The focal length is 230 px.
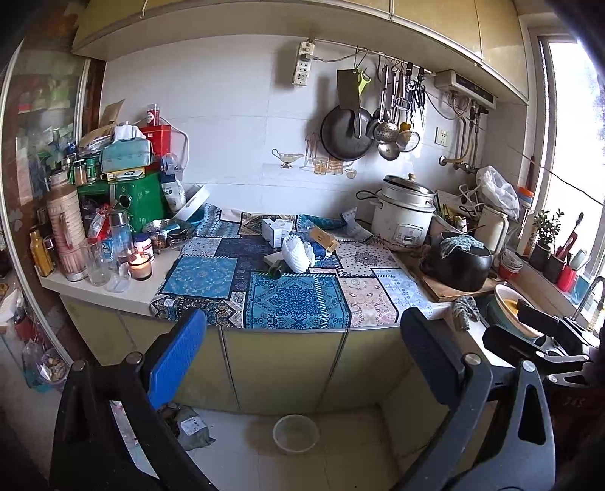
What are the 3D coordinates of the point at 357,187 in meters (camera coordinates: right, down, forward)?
(0.226, -0.235, 0.943)

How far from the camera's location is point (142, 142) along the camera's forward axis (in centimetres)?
59.4

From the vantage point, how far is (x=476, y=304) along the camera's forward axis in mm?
575

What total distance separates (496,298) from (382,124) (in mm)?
721

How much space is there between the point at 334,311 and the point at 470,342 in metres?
0.380

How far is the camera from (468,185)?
980 millimetres

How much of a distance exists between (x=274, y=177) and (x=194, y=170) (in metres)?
0.334

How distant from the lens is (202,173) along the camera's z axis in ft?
2.766

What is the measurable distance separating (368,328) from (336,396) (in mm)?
412

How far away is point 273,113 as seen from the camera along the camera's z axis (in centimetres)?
77.6

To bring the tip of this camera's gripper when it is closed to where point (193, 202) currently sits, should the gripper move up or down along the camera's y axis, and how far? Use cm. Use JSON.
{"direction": "up", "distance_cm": 17.6}

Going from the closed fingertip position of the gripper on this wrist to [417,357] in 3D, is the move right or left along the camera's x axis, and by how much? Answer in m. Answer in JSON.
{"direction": "right", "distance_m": 0.051}

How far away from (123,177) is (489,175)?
50.65 inches

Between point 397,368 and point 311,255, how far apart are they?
0.520 m

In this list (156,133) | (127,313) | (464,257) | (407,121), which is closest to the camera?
(127,313)

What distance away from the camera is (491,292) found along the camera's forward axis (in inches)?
23.68

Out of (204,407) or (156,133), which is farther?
(204,407)

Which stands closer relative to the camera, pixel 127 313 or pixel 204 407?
pixel 127 313

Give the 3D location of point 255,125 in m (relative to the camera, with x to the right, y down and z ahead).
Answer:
(-0.182, -0.450, 0.790)

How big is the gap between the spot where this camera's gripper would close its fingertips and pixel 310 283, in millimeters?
492

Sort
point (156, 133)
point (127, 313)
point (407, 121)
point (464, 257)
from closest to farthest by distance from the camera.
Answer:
1. point (127, 313)
2. point (464, 257)
3. point (156, 133)
4. point (407, 121)

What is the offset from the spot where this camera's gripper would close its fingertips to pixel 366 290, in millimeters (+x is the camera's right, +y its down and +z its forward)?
(172, 93, 482)

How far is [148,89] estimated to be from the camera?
641 millimetres

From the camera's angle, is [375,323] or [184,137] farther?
[184,137]

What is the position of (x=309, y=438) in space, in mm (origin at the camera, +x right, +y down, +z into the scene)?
(23, 782, 689)

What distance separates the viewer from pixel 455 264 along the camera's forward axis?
0.598m

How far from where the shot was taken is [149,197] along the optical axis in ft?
2.140
